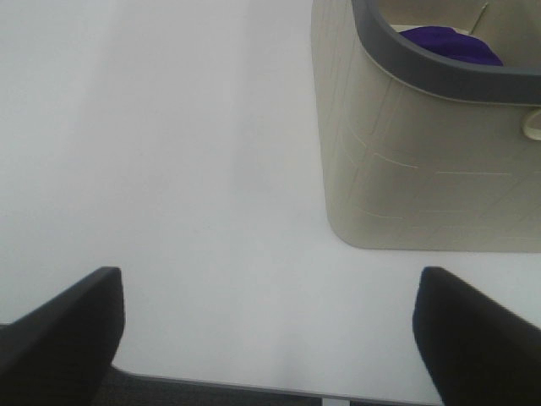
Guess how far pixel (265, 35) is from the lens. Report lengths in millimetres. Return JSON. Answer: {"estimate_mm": 532}
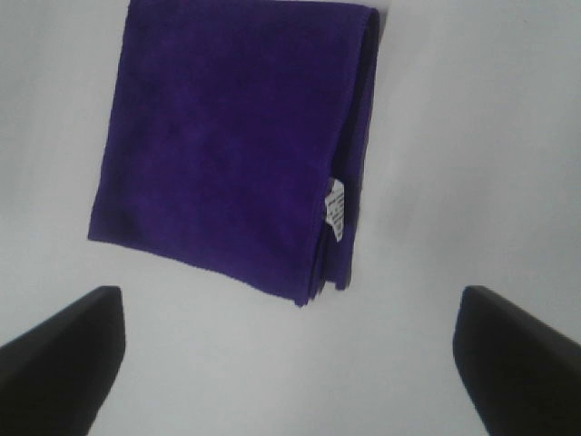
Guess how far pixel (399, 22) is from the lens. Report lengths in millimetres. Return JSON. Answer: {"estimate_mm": 254}
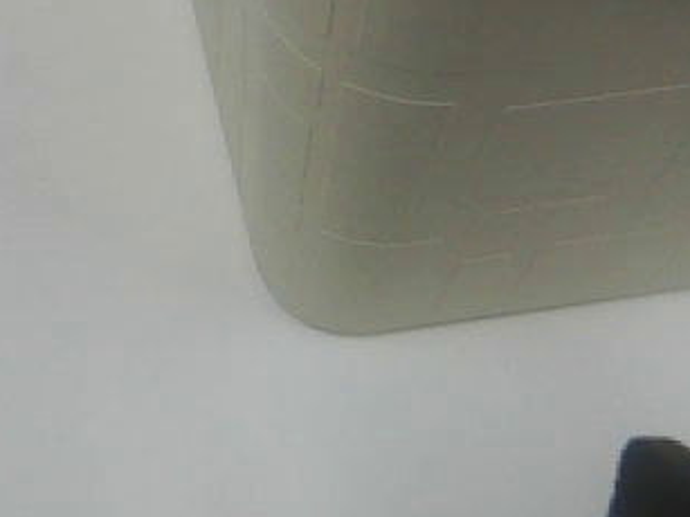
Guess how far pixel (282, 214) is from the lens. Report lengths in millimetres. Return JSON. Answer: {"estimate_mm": 336}
